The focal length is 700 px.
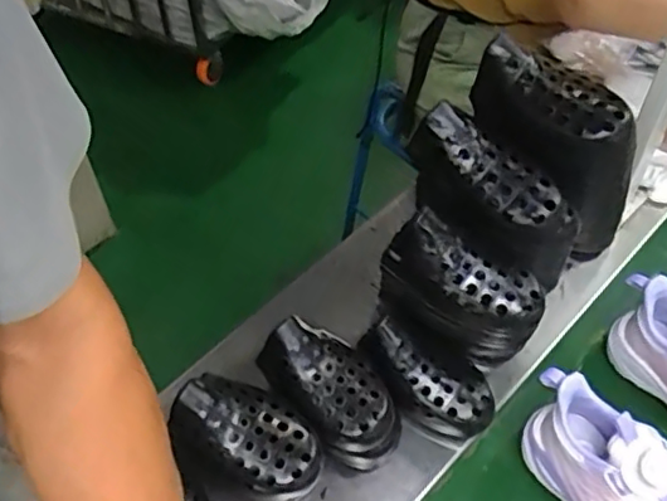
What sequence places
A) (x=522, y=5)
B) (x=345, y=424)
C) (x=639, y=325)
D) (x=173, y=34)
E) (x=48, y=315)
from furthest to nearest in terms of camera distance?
1. (x=173, y=34)
2. (x=522, y=5)
3. (x=639, y=325)
4. (x=345, y=424)
5. (x=48, y=315)

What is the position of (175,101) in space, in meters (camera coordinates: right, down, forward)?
(-0.523, -0.494, 2.307)

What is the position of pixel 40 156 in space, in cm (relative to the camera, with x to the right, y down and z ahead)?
(-13.2, -4.2, 31.4)

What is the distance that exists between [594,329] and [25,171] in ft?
1.970

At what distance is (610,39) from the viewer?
0.931 meters

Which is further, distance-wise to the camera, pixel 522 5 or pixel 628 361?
pixel 522 5

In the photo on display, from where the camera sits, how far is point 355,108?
2.265m

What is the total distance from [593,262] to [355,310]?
0.895 feet

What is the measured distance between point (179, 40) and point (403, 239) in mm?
1845

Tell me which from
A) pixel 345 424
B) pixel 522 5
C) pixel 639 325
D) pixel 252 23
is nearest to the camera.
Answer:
pixel 345 424

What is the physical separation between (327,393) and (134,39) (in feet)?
6.732

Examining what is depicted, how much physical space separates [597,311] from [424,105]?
58.7 cm

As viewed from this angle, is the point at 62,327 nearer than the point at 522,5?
Yes

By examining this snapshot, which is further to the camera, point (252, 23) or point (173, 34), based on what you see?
point (173, 34)

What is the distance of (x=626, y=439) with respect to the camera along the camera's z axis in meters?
0.533

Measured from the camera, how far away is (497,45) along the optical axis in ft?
2.077

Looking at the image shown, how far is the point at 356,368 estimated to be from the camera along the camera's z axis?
1.911 feet

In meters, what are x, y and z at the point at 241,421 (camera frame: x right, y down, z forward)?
(-0.071, 0.130, 0.532)

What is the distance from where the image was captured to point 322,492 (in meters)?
0.594

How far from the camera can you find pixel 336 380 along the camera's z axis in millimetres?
567

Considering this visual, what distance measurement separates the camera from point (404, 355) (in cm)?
61.2

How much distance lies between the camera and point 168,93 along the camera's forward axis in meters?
2.310

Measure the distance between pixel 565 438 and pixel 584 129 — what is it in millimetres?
261
